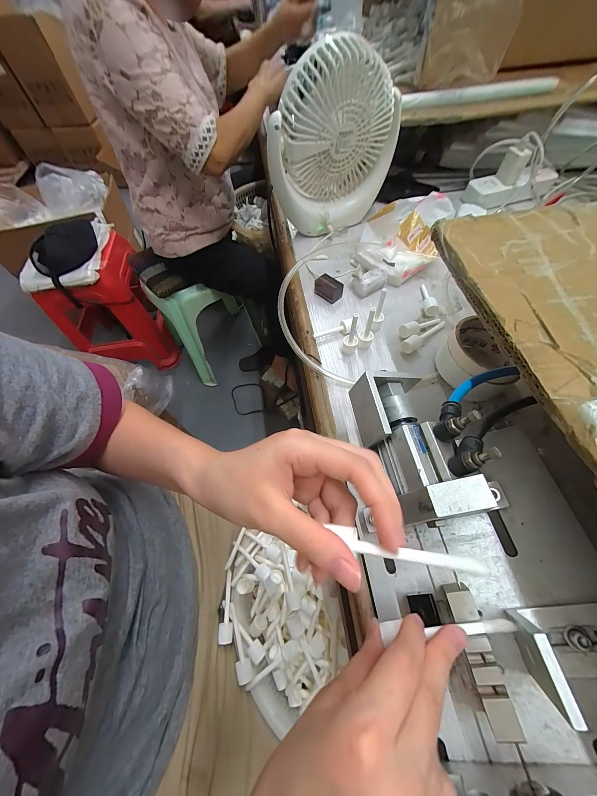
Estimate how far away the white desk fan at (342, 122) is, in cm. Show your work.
Edges: (375, 49), (291, 224)
Actual span: about 29.8 cm
Apparent span = sqrt((375 - 291)^2 + (224 - 49)^2) = 194 px
Focal length: about 280 px
Depth = focal length * actual span / apparent span = 280 * 29.8 / 194 = 43.0 cm
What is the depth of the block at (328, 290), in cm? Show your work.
Edges: (315, 279), (341, 297)
Actual span: about 4.8 cm
Apparent span = sqrt((341 - 315)^2 + (297 - 279)^2) = 32 px
Depth = focal length * actual span / apparent span = 280 * 4.8 / 32 = 42.0 cm
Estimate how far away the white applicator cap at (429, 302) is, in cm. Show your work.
Edges: (424, 284), (428, 317)
Actual span: about 4.9 cm
Apparent span = sqrt((428 - 424)^2 + (317 - 284)^2) = 33 px
Depth = focal length * actual span / apparent span = 280 * 4.9 / 33 = 41.6 cm
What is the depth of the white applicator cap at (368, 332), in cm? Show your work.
Edges: (374, 309), (359, 350)
Actual span: about 5.6 cm
Apparent span = sqrt((374 - 359)^2 + (350 - 309)^2) = 44 px
Depth = focal length * actual span / apparent span = 280 * 5.6 / 44 = 35.6 cm
